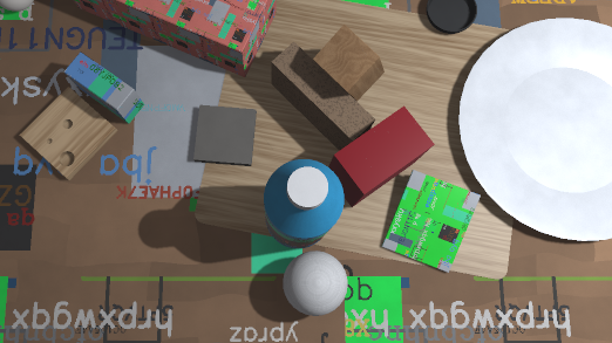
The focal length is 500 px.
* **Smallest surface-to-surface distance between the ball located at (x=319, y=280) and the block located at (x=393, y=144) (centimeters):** 5.7
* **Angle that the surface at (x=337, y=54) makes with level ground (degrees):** 22
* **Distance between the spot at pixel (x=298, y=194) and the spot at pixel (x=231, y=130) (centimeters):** 17.7
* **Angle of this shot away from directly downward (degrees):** 14
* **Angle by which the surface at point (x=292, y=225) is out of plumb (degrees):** 34
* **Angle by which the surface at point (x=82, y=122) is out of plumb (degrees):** 90
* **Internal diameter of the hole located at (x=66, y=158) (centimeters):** 1.6
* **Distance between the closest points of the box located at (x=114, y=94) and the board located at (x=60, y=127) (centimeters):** 0.6
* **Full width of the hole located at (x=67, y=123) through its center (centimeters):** 1.0
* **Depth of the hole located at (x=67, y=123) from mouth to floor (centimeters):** 0.6
